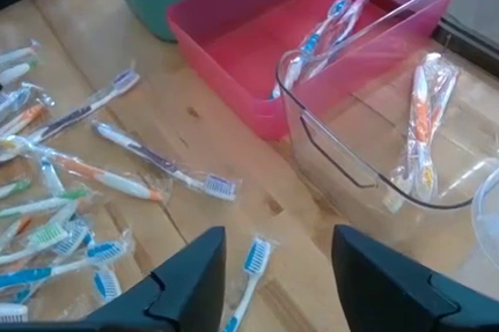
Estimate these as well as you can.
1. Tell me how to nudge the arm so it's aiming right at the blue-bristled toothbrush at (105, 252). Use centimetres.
left by 12.7, down by 10.3
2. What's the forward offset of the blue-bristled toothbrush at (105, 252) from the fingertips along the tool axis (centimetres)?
16.5
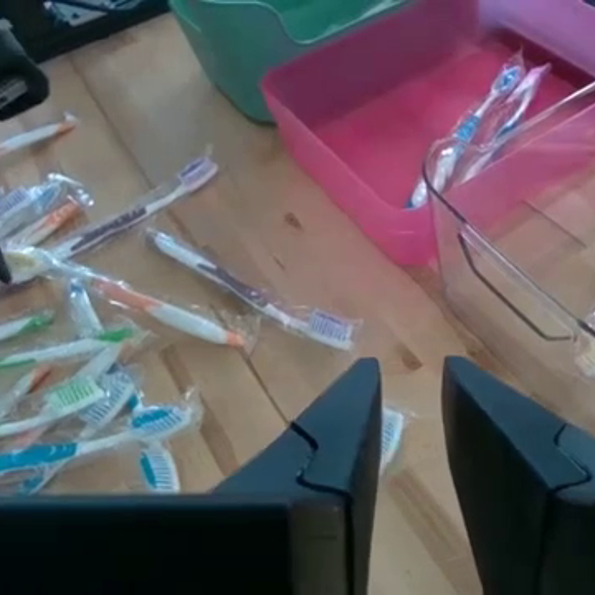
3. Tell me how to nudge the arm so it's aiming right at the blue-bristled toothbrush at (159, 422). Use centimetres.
left by 13.3, down by 12.2
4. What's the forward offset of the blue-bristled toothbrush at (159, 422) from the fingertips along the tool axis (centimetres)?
16.8
